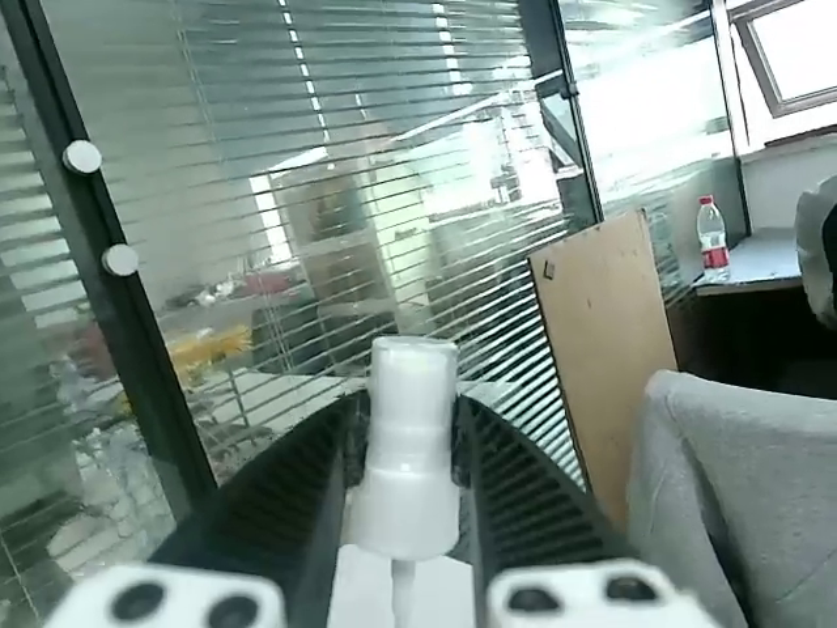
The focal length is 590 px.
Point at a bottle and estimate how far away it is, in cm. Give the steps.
Location: (710, 221)
Opposite edges: (707, 197), (718, 281)
Size in pixels = √((718 - 707)² + (281 - 197)²) = 85 px
True size ≈ 21.0 cm
Depth = focal length · true size / size in pixels = 590 · 21.0 / 85 = 145.8 cm
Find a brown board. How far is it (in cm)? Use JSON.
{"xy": [597, 284], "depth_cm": 116.8}
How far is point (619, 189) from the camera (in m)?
1.28
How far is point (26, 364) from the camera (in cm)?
56.0
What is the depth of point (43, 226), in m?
0.56
